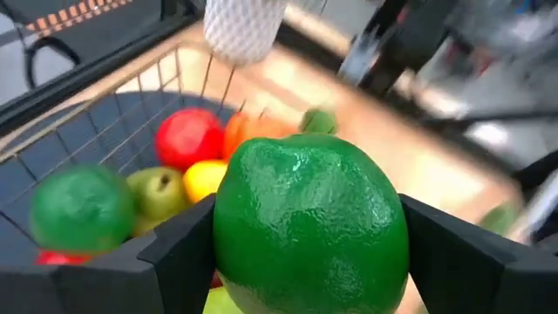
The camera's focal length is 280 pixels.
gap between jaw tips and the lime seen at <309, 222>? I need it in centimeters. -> 3.7cm.
